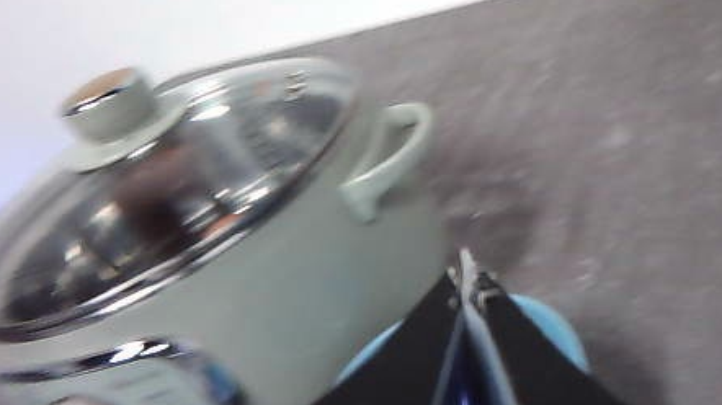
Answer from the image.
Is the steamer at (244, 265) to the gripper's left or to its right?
Left
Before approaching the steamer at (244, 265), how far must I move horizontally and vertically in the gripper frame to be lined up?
0.096 m left and 0.091 m down
